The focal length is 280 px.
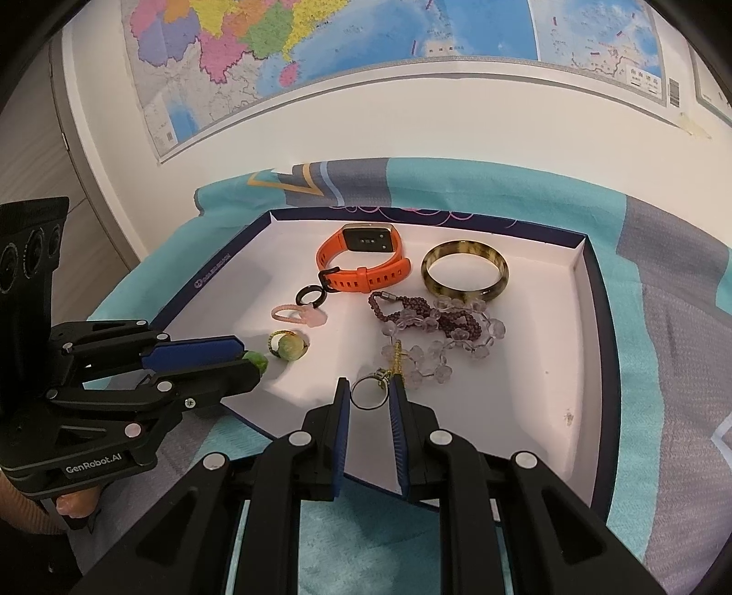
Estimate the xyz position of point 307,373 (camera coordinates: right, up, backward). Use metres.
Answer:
(-0.035, -0.033, -0.158)

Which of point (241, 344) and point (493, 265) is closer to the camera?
point (241, 344)

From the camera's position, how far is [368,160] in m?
0.284

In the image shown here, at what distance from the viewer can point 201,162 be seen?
0.422 m

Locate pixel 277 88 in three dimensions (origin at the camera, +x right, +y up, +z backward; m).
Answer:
(-0.117, 0.295, -0.259)

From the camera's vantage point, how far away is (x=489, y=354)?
142mm

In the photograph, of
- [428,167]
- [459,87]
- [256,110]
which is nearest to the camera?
[459,87]

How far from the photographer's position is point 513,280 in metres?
0.174

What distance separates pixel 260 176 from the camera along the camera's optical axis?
364mm

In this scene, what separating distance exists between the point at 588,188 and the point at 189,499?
330 mm

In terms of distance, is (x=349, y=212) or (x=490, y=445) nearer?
(x=490, y=445)

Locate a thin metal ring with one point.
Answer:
(368, 392)

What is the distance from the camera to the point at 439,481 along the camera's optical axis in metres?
0.066

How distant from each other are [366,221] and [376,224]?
2.6cm

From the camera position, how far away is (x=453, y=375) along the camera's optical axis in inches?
5.48

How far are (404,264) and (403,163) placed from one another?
151 millimetres

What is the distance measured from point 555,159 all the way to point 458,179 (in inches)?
4.09

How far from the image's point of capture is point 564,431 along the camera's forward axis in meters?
0.102
